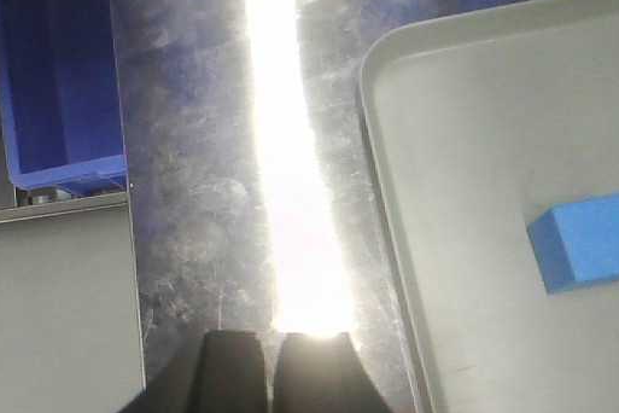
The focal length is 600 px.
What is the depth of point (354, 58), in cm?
34.0
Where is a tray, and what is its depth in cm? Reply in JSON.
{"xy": [507, 112], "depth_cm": 31.5}
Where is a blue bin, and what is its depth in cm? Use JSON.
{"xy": [53, 46], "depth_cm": 100.1}
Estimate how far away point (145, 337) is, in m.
0.304
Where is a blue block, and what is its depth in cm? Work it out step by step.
Pixel: (590, 242)
Endpoints: (581, 201), (598, 281)
Size in pixels = sqrt((598 - 581)**2 + (281 - 201)**2) = 82 px
Actual size ~ 3.6 cm
Distance = focal length * actual size / size in pixels = 600 * 3.6 / 82 = 26.3 cm
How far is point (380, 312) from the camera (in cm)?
29.6
